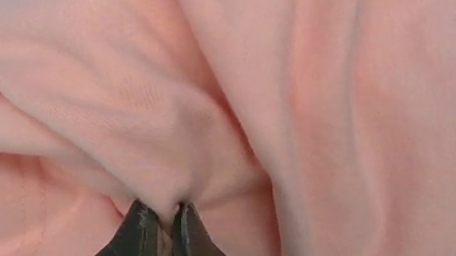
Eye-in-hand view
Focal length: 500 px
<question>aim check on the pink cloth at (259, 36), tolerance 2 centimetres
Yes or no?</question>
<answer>No.</answer>
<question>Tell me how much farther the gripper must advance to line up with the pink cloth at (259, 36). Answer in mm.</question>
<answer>25 millimetres.</answer>
